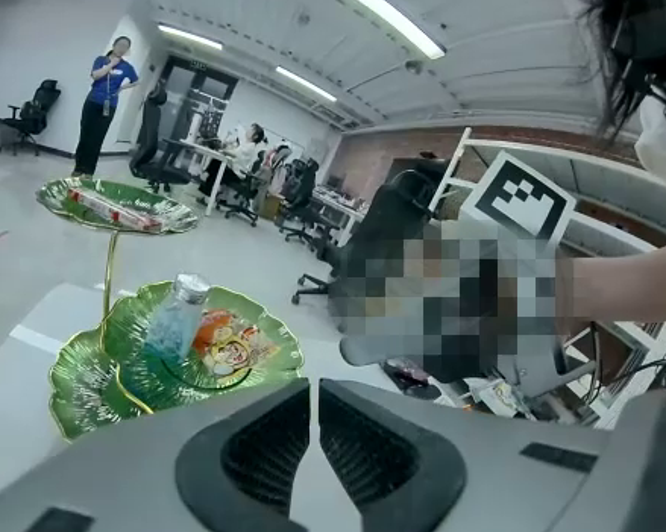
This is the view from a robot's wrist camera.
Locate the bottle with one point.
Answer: x=178, y=316
